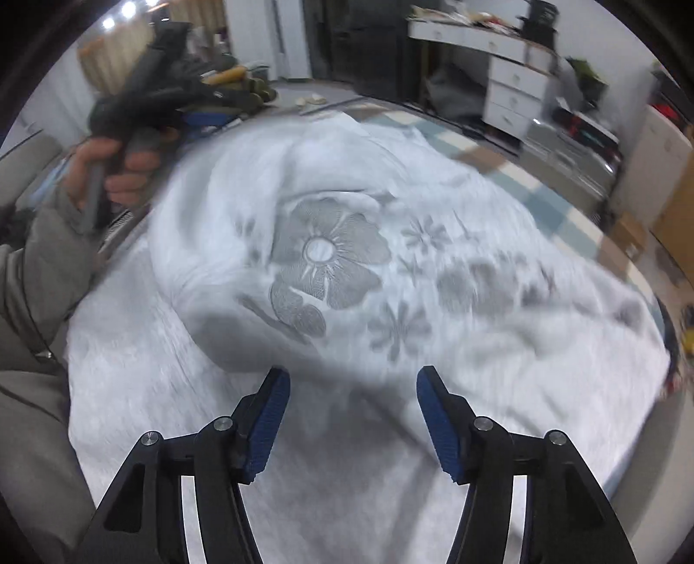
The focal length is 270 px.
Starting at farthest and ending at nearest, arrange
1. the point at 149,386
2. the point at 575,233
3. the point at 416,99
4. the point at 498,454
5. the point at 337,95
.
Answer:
the point at 337,95 → the point at 416,99 → the point at 575,233 → the point at 149,386 → the point at 498,454

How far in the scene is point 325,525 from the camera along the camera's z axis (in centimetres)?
11.9

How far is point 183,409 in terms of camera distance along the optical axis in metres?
0.151

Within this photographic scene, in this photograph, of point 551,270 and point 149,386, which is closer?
point 149,386

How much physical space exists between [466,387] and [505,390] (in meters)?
0.029

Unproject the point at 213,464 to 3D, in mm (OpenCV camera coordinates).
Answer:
(-39, 45, 56)

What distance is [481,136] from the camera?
132.6cm

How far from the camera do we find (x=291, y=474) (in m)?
0.138

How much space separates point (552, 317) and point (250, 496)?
0.857 feet

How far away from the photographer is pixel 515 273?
0.655 ft

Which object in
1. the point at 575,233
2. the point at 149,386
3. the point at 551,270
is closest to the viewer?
the point at 149,386

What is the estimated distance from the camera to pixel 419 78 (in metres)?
1.453

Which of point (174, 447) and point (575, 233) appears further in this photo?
point (575, 233)

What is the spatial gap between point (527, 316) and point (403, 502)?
16.3cm

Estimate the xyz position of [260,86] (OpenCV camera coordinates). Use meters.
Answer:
(-0.185, -0.415, 0.372)

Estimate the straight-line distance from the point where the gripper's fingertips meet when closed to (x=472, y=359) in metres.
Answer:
0.086

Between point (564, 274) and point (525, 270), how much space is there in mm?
58

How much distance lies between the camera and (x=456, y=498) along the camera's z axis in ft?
0.379

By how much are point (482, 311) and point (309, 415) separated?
143 millimetres

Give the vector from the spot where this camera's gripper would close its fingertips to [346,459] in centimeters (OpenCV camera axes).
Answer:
(-0.7, 6.0, 1.5)

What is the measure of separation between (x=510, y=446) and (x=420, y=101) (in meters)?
2.172

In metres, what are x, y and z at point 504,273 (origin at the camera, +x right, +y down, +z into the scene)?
(0.123, -0.024, 0.199)

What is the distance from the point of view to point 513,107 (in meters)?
1.025

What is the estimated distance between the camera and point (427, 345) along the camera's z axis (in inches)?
6.89

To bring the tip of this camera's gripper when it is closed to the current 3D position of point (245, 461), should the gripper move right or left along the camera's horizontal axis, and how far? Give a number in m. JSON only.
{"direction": "left", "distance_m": 0.033}

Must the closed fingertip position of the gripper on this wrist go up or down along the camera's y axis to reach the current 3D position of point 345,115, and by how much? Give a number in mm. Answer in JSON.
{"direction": "up", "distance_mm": 356}

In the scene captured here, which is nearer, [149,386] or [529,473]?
[529,473]
